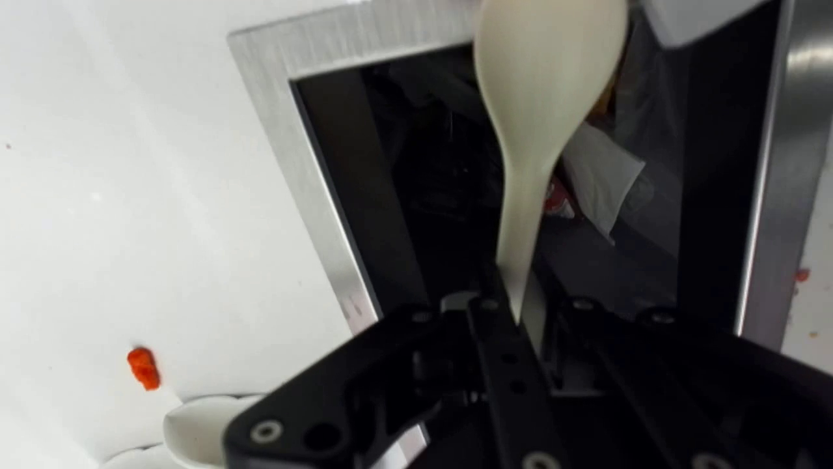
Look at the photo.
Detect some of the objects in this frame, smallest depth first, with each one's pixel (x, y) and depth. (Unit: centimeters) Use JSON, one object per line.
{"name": "white spoon", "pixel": [541, 66], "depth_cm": 12.9}
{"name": "orange food piece", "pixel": [141, 361], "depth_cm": 25.7}

